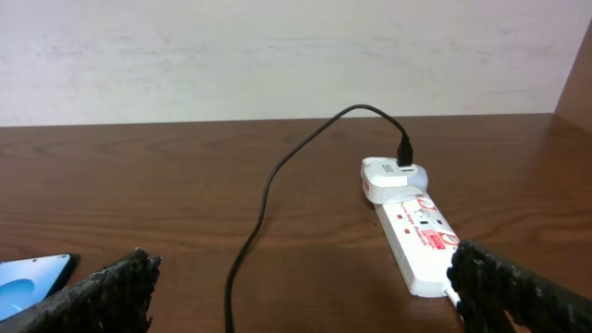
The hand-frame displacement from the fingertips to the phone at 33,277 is 250 mm left, 145 mm down and 142 mm forward.
